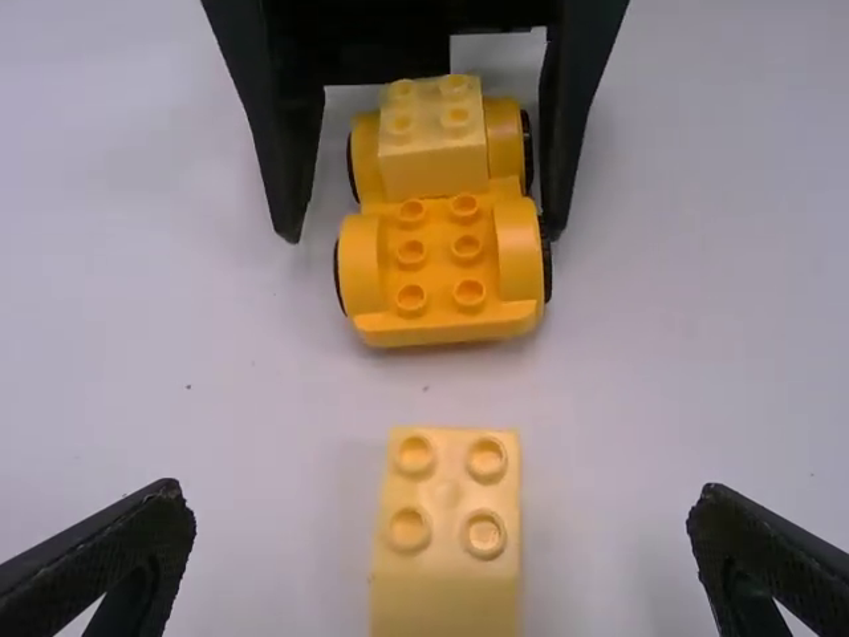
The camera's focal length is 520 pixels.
<question>Move the jaws to point at the pale yellow block seen at (434, 140): how far each way? In centimeters, please.</question>
<answer>left by 0 centimetres, up by 5 centimetres</answer>
<question>Would moving the gripper 5 centimetres in its pointing direction leave it still before the pale yellow block seen at (434, 140)? True or false?</question>
<answer>true</answer>
